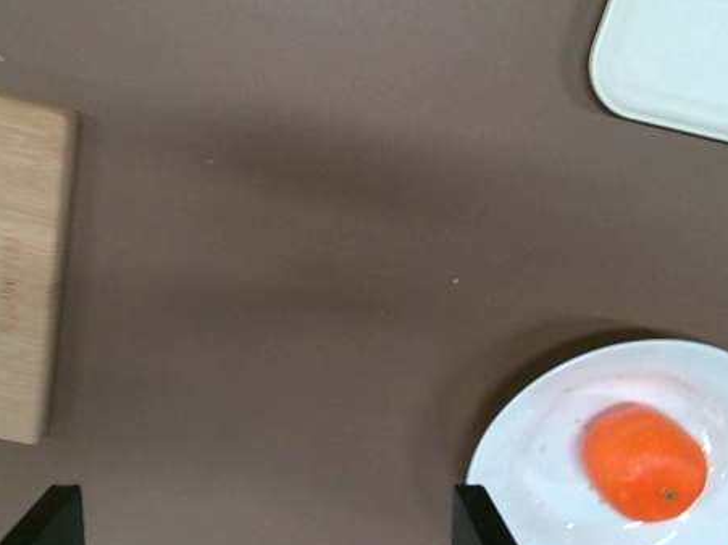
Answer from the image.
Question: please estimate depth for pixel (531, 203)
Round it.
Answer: It's about 40 centimetres away.

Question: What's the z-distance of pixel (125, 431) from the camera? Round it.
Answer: Around 44 centimetres.

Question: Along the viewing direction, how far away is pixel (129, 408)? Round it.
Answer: Looks like 43 centimetres.

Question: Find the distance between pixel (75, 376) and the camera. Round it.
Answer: Its depth is about 42 centimetres.

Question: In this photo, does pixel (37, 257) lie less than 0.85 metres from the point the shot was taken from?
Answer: Yes

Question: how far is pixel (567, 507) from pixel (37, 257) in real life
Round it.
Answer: Around 42 centimetres.

